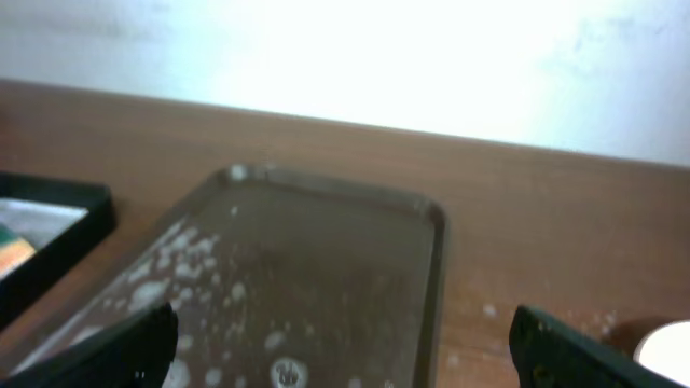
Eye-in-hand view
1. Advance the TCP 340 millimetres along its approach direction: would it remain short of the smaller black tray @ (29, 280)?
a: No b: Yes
a
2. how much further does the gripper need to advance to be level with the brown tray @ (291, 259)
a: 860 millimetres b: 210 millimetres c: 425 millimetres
b
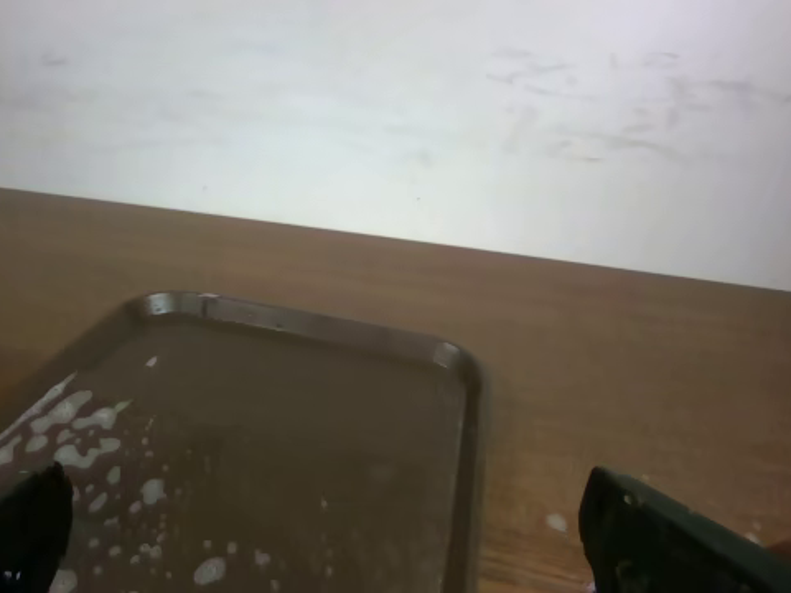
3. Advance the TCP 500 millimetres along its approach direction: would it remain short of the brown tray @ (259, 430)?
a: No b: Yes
a
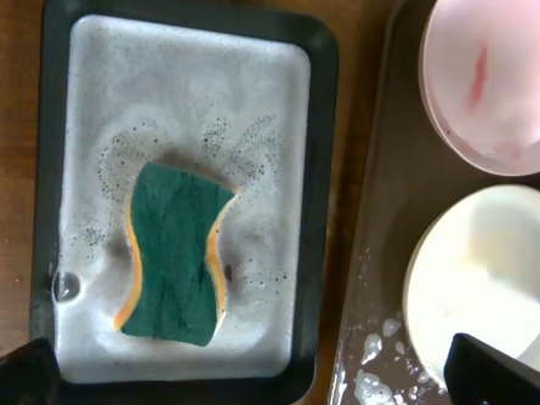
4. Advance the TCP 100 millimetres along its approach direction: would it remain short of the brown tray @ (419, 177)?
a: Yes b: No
a
